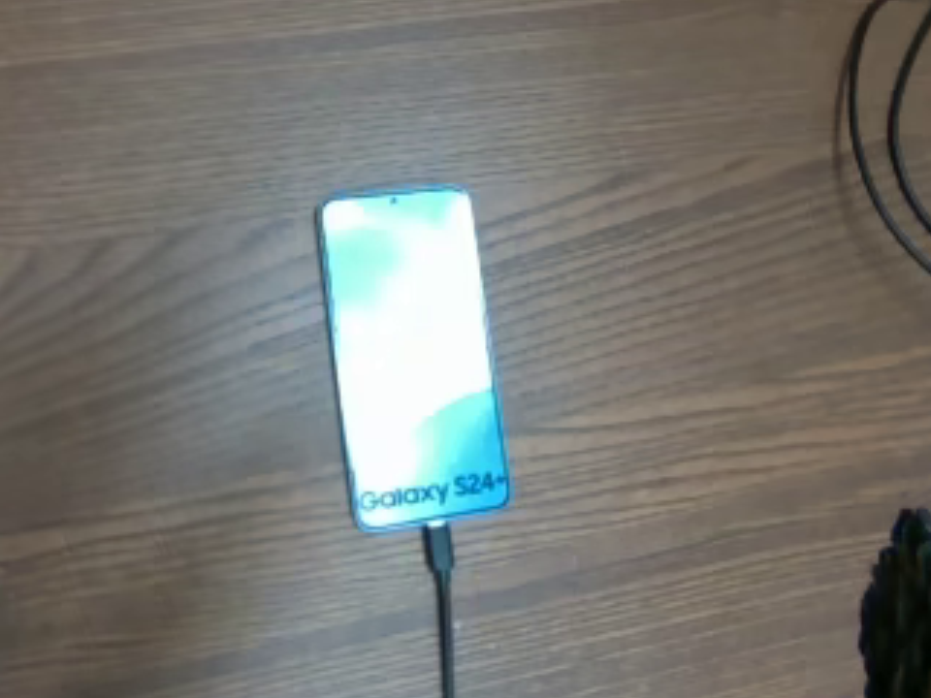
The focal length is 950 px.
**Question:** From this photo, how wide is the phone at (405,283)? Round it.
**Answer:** 8 cm.

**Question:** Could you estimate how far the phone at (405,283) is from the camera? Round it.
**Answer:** 46 cm.

